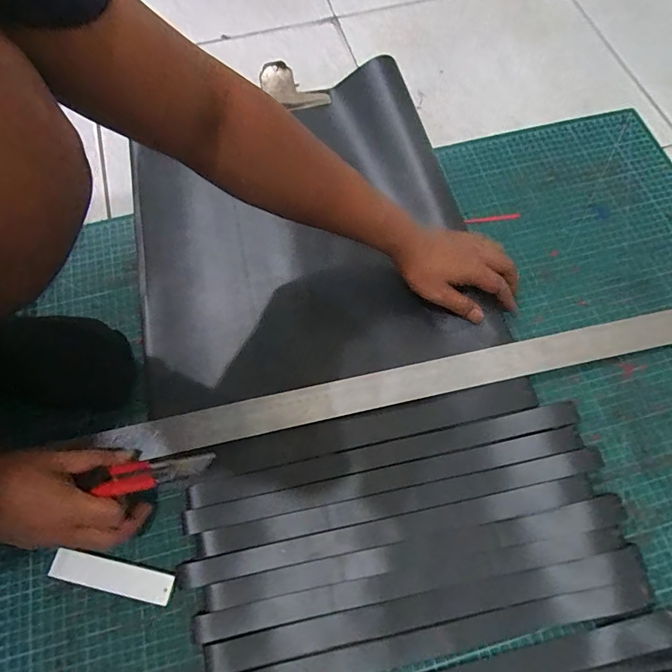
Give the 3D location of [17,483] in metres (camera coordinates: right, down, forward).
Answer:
(-0.263, 0.122, 0.351)

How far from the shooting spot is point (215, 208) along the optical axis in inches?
22.05

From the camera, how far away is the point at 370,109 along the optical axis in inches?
23.56

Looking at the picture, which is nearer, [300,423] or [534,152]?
[300,423]

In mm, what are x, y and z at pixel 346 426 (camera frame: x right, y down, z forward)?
(11, 96, 449)

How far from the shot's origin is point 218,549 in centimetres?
40.7

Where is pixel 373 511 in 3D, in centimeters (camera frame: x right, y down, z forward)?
(3.7, 17.4, 42.2)

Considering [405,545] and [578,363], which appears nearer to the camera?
[405,545]

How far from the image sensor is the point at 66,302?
516 mm

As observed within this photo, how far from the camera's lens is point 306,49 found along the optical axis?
2.236ft

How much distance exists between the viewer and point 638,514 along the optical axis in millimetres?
424

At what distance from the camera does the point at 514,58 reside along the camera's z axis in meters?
0.686

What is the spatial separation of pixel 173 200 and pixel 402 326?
1.120 feet

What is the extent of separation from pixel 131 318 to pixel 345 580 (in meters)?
0.371

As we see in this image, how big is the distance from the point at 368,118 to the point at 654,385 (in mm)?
489

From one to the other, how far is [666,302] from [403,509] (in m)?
0.399

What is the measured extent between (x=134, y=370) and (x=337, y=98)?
1.515 feet

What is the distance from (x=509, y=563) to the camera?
399mm

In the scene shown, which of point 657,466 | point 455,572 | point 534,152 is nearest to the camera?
point 455,572

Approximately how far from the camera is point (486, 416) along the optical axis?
1.474 feet

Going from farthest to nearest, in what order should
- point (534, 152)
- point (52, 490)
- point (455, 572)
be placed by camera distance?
point (534, 152) > point (455, 572) > point (52, 490)

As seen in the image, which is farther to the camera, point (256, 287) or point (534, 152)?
point (534, 152)

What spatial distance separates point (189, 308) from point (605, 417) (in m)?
0.485
